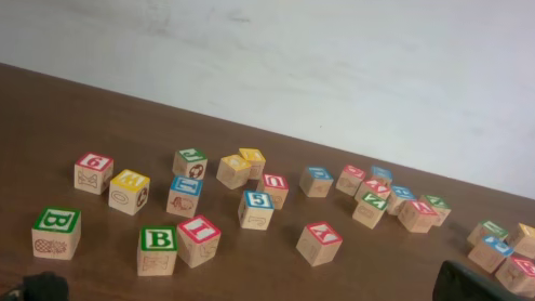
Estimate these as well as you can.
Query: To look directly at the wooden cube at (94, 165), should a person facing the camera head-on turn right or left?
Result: right
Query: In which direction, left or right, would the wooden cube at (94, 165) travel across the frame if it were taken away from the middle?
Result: left
